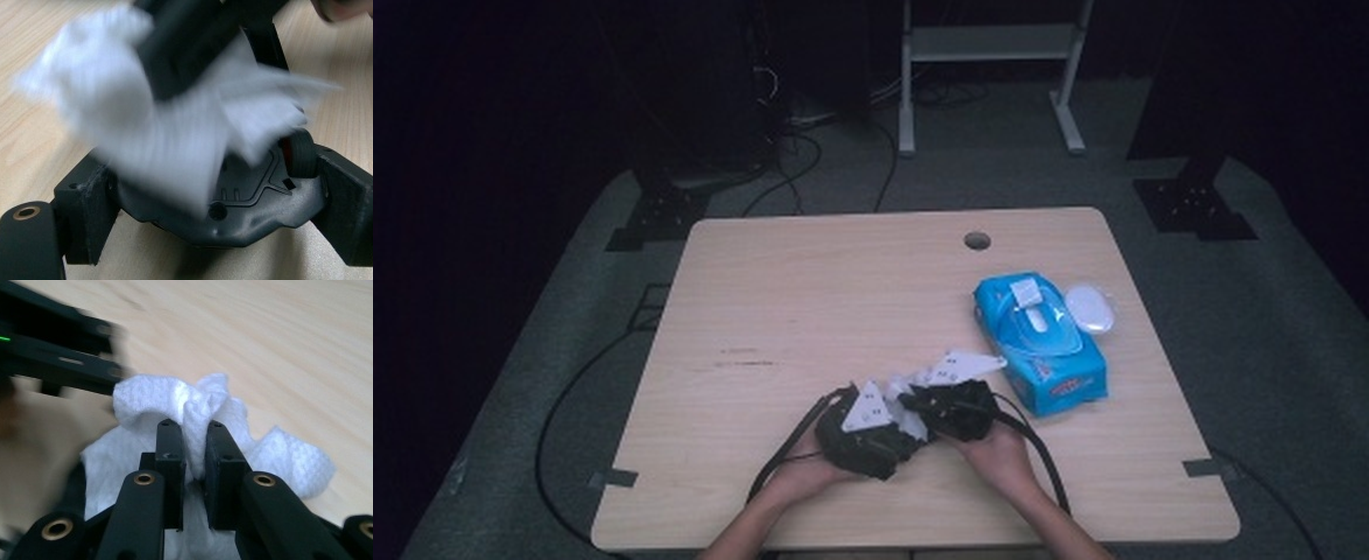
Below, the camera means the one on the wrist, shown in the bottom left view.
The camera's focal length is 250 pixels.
spatial distance the spot at 55,374 to the wooden table at 325,350: 228 millimetres.
foreground pick, the wooden table at 325,350 vs the spot at 55,374: The spot at 55,374.
the spot at 217,435 range from camera: 88 millimetres.
depth diff the spot at 251,381 - the spot at 20,505: 72 millimetres.
distance the spot at 366,390 to the spot at 197,438: 178 millimetres.
the spot at 366,390 distance to camera: 206 millimetres.
